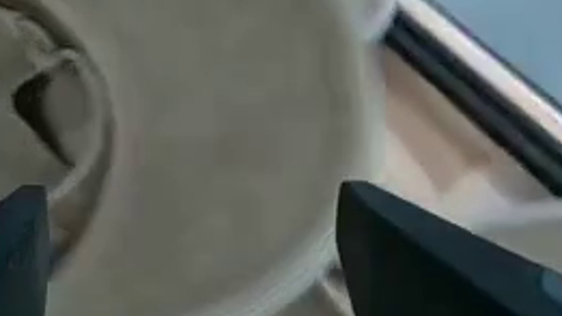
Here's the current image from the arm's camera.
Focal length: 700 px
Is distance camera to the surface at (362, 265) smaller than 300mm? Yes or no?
yes

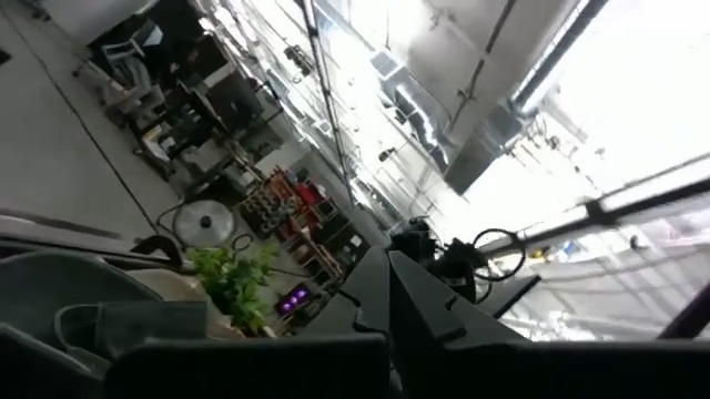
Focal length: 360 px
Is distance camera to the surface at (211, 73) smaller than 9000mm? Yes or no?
yes

